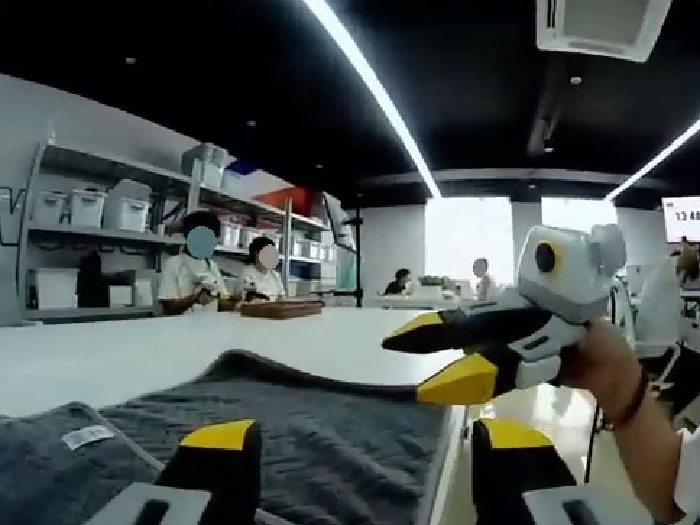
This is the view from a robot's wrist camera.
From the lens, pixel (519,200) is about 536 cm away.
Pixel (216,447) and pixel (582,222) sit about 668 cm from each other.
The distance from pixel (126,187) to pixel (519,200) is 622 cm.
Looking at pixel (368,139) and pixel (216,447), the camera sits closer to pixel (216,447).
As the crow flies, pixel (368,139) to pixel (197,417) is 407 cm.
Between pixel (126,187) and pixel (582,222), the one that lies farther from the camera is pixel (582,222).
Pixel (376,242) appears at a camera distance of 600 cm.
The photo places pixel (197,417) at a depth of 26 cm.
